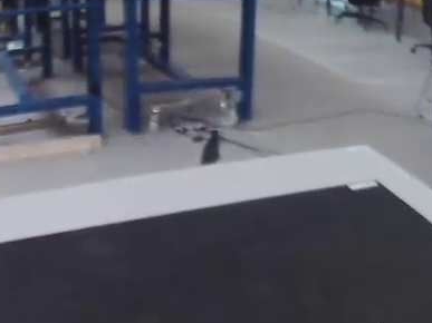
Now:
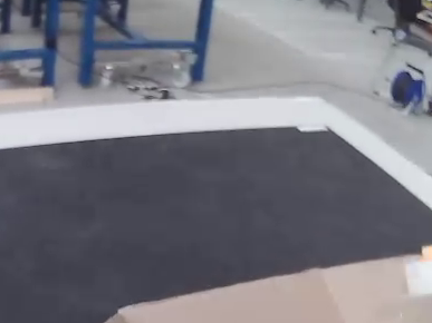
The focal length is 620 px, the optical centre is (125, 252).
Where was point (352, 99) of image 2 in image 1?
[397, 125]
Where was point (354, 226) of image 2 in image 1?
[407, 295]
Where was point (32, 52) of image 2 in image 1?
[77, 99]
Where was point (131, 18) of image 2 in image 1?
[174, 55]
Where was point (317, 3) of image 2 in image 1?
[355, 25]
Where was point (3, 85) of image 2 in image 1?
[50, 134]
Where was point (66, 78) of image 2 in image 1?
[113, 123]
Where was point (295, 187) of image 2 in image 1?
[348, 257]
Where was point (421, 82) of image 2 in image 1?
out of view
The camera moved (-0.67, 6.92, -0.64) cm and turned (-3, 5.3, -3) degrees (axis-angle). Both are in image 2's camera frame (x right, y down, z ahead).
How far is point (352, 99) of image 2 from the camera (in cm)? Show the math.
Same point in image 1: (397, 125)
Lens distortion: too large to triangulate
Estimated depth ≈ 363.2 cm
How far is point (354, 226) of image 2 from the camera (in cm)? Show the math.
Same point in image 1: (407, 295)
Lens distortion: too large to triangulate
Estimated depth ≈ 76.7 cm
